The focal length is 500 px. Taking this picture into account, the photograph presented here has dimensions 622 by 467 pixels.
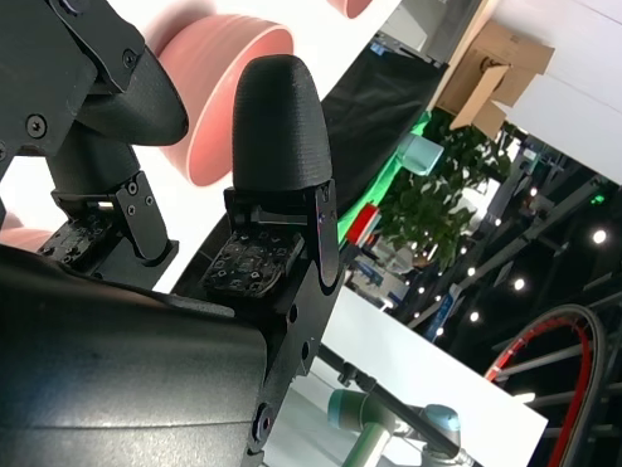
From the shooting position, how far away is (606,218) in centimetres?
466.5

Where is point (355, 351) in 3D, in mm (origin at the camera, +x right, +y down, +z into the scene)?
(185, 495, 2127)

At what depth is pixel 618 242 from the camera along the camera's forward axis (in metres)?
4.503

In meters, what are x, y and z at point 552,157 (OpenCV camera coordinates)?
(2.268, -0.716, 4.772)

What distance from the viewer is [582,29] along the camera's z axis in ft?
6.817

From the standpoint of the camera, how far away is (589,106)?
2.350 metres

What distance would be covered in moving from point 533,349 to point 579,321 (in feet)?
2.426

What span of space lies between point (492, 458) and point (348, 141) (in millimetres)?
1507

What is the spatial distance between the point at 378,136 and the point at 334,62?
431 mm

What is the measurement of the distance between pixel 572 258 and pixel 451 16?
11.038 feet

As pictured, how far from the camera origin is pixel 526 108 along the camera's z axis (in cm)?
252.9

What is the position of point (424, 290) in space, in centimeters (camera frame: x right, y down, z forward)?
(117.6, 58.4, 527.7)

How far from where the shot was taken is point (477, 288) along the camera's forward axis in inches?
202.43

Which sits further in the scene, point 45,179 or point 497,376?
point 497,376

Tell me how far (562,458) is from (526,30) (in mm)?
2938

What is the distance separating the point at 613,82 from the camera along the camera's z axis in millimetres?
2203

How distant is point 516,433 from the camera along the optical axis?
2.002 m

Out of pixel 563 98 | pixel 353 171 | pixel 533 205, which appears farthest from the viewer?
pixel 533 205

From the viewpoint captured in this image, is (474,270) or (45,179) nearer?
(45,179)

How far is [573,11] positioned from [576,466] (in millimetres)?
3007

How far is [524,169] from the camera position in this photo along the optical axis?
486.9 centimetres

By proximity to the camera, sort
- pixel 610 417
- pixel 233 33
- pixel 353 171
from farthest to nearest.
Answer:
pixel 610 417, pixel 353 171, pixel 233 33

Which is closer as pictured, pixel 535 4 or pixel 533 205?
pixel 535 4
